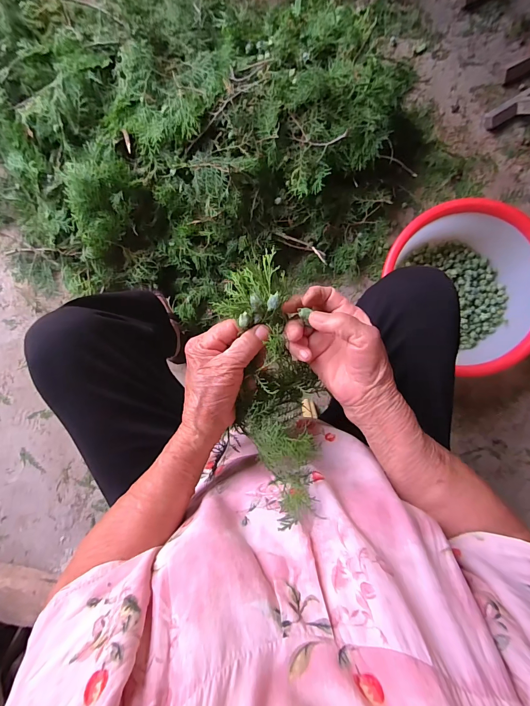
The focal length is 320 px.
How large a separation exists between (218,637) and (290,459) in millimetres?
146

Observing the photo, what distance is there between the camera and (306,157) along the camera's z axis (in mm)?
635

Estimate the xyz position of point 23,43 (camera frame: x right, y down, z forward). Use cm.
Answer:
(-51.0, -65.6, 67.3)

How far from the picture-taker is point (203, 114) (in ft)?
2.029

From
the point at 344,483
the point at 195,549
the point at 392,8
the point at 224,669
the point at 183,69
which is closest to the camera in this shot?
the point at 224,669

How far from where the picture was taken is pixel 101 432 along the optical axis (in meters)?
0.368

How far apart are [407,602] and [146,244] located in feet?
2.432

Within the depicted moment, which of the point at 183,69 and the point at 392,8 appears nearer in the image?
the point at 183,69

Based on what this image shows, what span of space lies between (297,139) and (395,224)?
0.311m

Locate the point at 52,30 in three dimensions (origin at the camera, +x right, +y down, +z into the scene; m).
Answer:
(-0.448, -0.681, 0.670)

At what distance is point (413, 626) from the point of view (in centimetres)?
18.5

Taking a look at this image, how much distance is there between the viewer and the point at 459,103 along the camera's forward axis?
0.754 meters

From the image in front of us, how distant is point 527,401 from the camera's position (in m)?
0.781

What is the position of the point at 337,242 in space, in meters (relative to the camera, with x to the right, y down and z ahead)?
(0.171, -0.262, 0.751)

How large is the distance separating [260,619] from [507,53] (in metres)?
1.187

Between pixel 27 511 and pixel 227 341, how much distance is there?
2.853ft

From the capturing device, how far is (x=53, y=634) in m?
0.231

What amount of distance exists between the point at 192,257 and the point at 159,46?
42.6 cm

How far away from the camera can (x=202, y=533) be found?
0.867 feet

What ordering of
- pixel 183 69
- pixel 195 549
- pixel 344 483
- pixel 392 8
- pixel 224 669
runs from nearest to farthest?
pixel 224 669, pixel 195 549, pixel 344 483, pixel 183 69, pixel 392 8

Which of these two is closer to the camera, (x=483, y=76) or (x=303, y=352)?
(x=303, y=352)

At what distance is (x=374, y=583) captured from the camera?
20.6 cm

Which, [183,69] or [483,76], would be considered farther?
[483,76]
